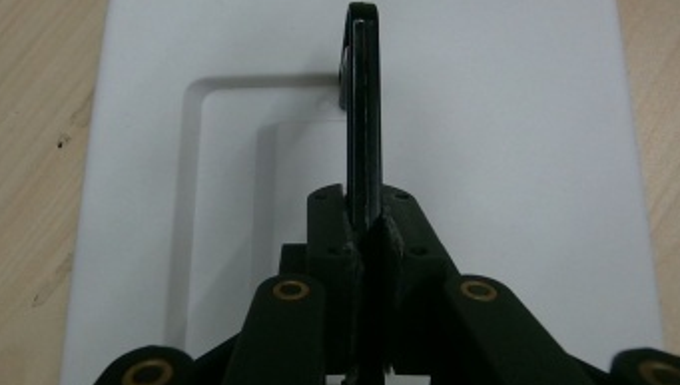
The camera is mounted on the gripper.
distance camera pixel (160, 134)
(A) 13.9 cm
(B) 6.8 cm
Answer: (A) 13.9 cm
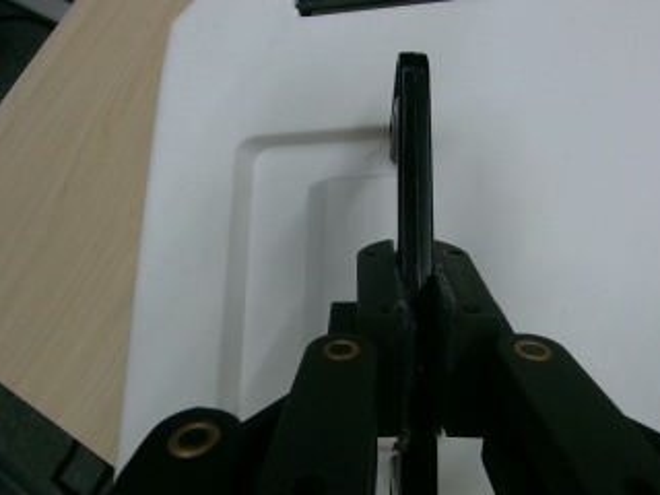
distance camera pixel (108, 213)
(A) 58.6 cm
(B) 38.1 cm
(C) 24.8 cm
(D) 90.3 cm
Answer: (B) 38.1 cm
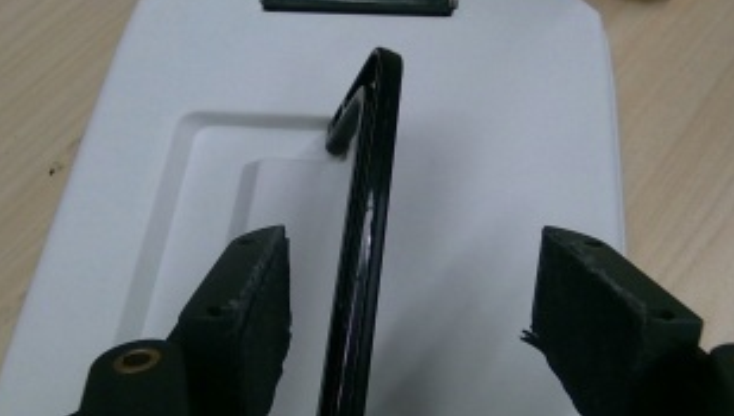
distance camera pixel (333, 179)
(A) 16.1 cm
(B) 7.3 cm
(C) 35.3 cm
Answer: (A) 16.1 cm
